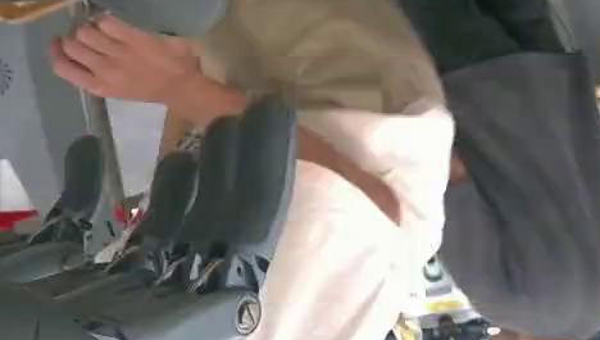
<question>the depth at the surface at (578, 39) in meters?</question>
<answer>Approximately 2.73 m</answer>
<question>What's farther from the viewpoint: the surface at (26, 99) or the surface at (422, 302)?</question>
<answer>The surface at (422, 302)</answer>
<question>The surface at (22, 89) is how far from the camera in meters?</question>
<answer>Approximately 1.26 m</answer>
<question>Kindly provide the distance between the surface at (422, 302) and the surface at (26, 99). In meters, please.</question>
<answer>Approximately 1.41 m</answer>
